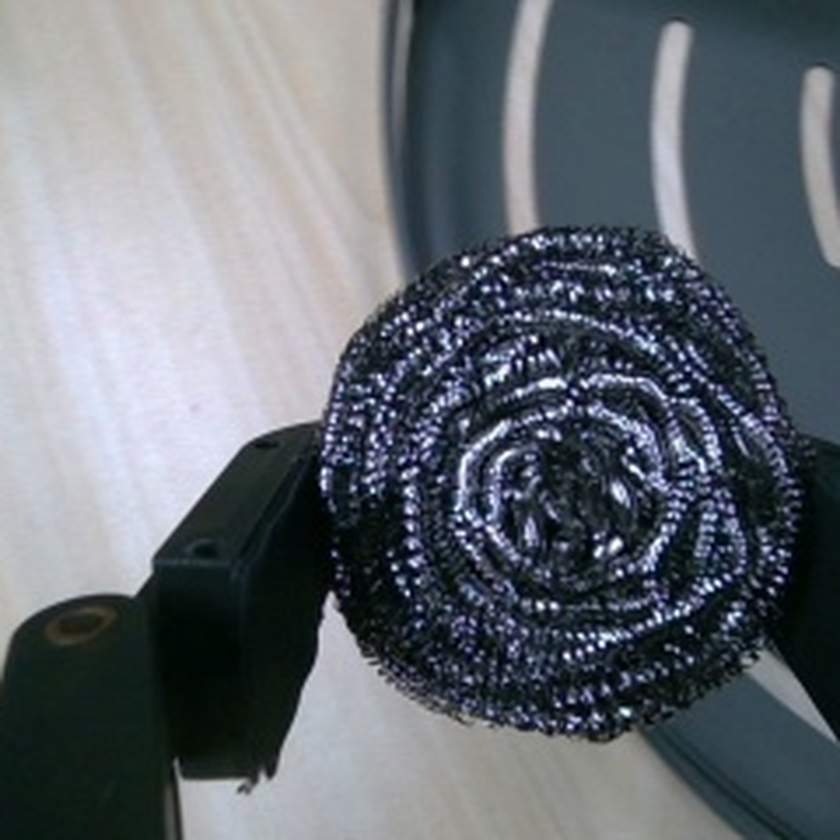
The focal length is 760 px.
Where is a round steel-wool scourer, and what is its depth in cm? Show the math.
Position in the image: (565, 446)
Edge pixels: (541, 730), (580, 227)
Span in pixels = √((580 − 541)² + (730 − 227)²) = 505 px
Actual span ≈ 4.8 cm
Distance = focal length × actual span ÷ span in pixels = 760 × 4.8 ÷ 505 = 7.2 cm
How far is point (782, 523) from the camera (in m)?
0.071
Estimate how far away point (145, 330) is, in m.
0.207
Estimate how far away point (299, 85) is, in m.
0.213
